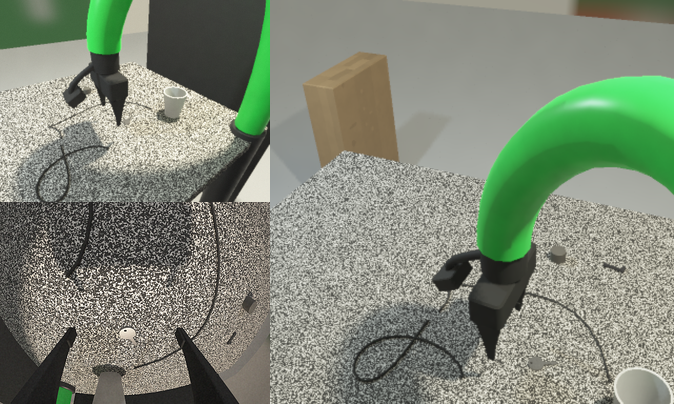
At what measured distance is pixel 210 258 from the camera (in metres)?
0.132

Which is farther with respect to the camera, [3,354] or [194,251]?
[3,354]

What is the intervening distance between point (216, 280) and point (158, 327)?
4.53 inches

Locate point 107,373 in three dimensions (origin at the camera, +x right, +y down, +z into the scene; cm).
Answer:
(-6.0, 16.2, 23.8)

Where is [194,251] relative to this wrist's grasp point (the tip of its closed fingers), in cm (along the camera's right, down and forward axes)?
(8.1, -8.9, 1.8)

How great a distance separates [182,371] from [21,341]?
42.6 centimetres

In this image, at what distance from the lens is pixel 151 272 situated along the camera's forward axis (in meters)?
0.136

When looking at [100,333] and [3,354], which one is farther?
[3,354]

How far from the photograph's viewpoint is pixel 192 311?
174mm

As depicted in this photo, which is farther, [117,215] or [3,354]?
[3,354]

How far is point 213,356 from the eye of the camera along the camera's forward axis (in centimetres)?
27.1

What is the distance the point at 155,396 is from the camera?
1.432 ft

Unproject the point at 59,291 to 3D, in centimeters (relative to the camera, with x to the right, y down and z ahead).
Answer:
(-9.6, -1.5, 13.4)

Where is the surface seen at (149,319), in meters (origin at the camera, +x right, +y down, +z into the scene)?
(0.022, 0.023, 0.171)

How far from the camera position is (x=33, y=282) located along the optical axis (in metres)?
0.121

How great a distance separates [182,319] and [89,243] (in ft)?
0.544

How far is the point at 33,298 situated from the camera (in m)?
0.133

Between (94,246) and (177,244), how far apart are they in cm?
9.2

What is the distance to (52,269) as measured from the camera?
118 mm

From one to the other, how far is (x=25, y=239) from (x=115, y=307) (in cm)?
15.3

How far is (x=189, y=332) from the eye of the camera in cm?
19.8

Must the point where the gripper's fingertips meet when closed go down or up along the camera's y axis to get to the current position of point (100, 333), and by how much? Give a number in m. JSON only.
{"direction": "down", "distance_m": 0.019}

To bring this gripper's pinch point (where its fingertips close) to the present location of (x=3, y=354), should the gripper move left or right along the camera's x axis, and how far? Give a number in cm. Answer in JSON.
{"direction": "left", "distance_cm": 42.9}

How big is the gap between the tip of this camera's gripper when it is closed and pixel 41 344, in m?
0.206
